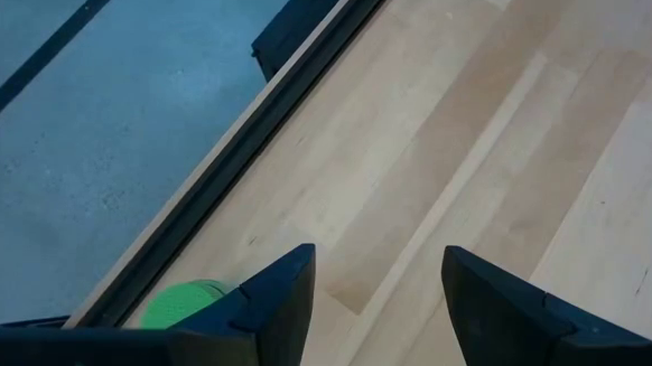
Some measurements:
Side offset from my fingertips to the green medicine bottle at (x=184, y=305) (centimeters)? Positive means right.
-10.0

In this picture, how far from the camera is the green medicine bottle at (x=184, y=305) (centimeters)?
19.8

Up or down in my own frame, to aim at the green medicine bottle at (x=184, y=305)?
down

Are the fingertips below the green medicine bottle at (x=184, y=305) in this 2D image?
no

